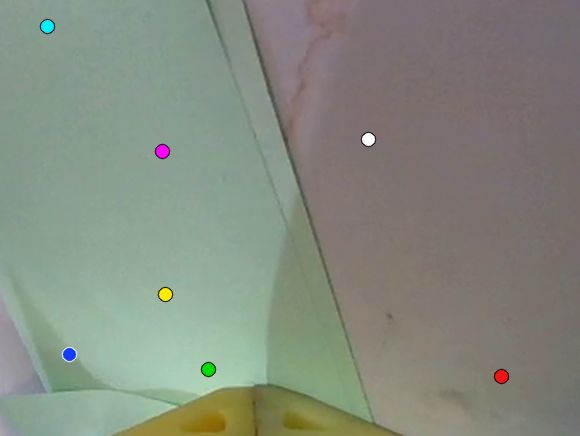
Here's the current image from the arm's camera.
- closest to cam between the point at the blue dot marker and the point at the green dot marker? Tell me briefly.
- It looks like the point at the green dot marker is nearer.
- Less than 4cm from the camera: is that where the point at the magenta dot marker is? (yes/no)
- No.
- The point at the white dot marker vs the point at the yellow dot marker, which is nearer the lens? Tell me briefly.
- That's the point at the white dot marker.
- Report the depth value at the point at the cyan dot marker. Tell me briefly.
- Around 9.2cm.
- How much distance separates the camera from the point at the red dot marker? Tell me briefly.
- Around 6.3cm.
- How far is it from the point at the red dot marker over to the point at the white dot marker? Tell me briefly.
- approx 2.5cm
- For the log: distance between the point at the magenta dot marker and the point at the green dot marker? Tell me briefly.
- Just about 3.5cm.
